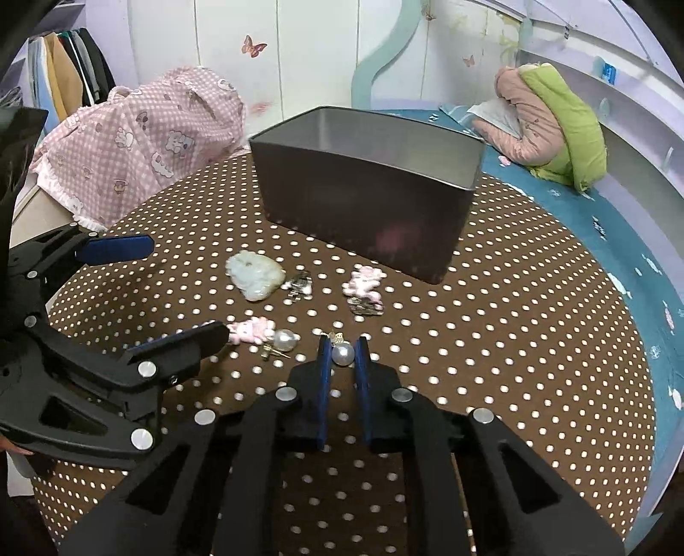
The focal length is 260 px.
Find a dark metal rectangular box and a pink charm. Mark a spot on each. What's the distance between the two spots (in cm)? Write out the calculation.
Dark metal rectangular box: at (383, 188), depth ≈ 12.9 cm
Pink charm: at (364, 279), depth ≈ 15.5 cm
Difference across the image ≈ 4.7 cm
Depth difference = 15.5 - 12.9 = 2.6 cm
Total distance = sqrt(difference across the image^2 + depth difference^2) = sqrt(4.7^2 + 2.6^2) = 5.4 cm
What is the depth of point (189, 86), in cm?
67.5
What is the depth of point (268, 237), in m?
0.19
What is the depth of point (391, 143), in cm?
14.3
